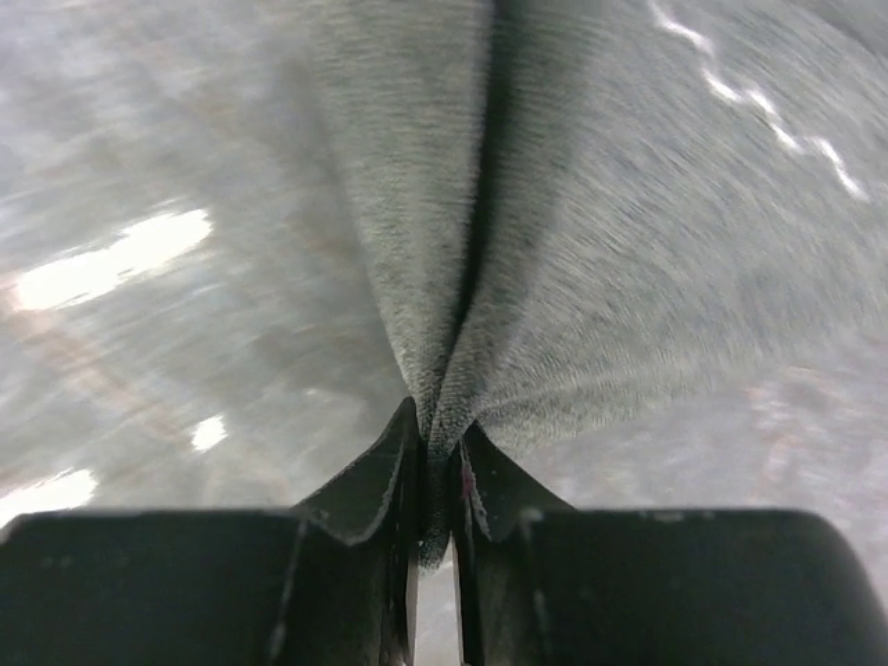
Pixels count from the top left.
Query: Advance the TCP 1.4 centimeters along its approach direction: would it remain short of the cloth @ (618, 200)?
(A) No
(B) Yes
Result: B
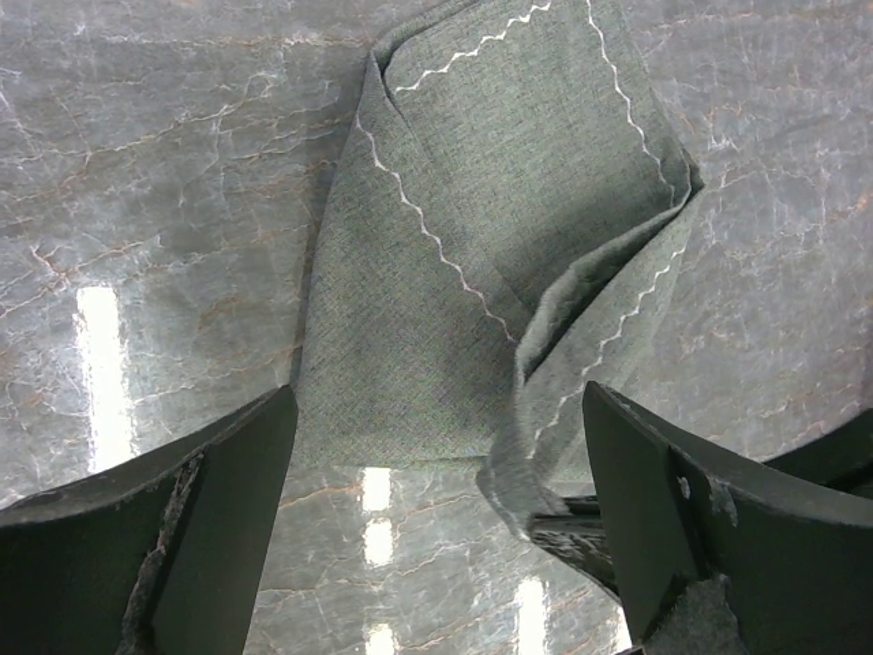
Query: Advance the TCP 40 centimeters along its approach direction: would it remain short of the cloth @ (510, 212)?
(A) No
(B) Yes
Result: A
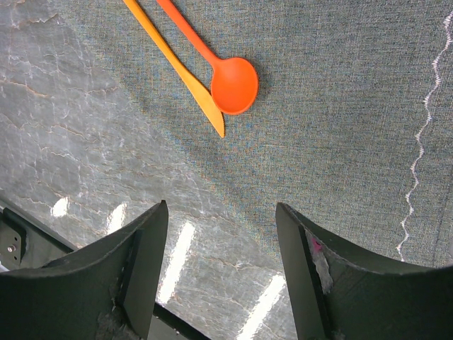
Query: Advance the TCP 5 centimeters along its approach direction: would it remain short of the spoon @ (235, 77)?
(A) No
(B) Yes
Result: B
